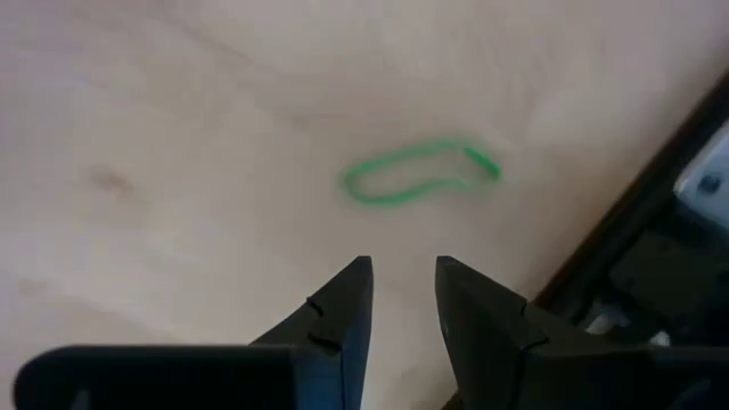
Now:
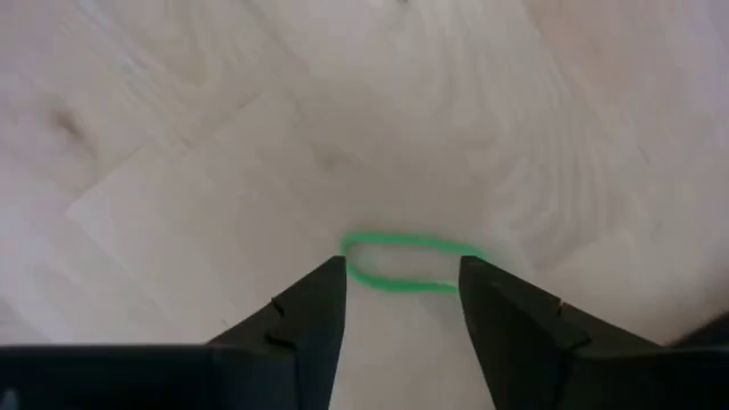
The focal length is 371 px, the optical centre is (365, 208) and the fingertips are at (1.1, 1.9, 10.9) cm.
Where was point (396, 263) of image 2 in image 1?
[393, 179]
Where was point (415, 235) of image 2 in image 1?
[398, 151]
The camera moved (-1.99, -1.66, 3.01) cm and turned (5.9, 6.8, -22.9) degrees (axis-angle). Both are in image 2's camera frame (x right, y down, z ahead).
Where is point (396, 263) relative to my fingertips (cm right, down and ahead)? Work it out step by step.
Match in image 1: (393, 179)
Lens distortion: small
Corrected for the turn = (393, 179) rotated by (-5.9, -6.8, 22.9) degrees = (352, 221)
Shift in x = 352 - 396 = -44 px
Pixels from centre = 352 - 365 = -13 px
Depth = (focal length * move right - pixels from centre * move ahead) / shift = (371 * (-1.99) - (-13) * 3.01) / (-44) = (-738.29 - (-39.13)) / (-44) = -699.16 / (-44) = 15.9 cm
Right of the camera = (x - centre x) * depth / focal length = (396 - 365) * 15.9 / 371 = 1.3 cm
Down from the camera = (y - centre y) * depth / focal length = (263 - 208) * 15.9 / 371 = 2.4 cm
Offset = (right, down, depth) - fingertips = (1.3, 2.4, 15.9) - (1.1, 1.9, 10.9) = (0.2, 0.5, 5.0) cm
Would closing now pinch that exact spot? no
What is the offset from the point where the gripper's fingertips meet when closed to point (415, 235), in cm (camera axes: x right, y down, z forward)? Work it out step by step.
Match in image 1: (398, 151)
Lens distortion: small
Corrected for the turn = (398, 151) rotated by (-5.9, -6.8, 22.9) degrees = (367, 197)
Shift in x = 367 - 415 = -48 px
Pixels from centre = 367 - 365 = 2 px
Depth = (focal length * move right - pixels from centre * move ahead) / shift = (371 * (-1.99) - 2 * 3.01) / (-48) = (-738.29 - 6.02) / (-48) = -744.31 / (-48) = 15.5 cm
Right of the camera = (x - centre x) * depth / focal length = (415 - 365) * 15.5 / 371 = 2.1 cm
Down from the camera = (y - centre y) * depth / focal length = (235 - 208) * 15.5 / 371 = 1.1 cm
Offset = (right, down, depth) - fingertips = (2.1, 1.1, 15.5) - (1.1, 1.9, 10.9) = (1.0, -0.8, 4.6) cm
Would closing now pinch that exact spot? no
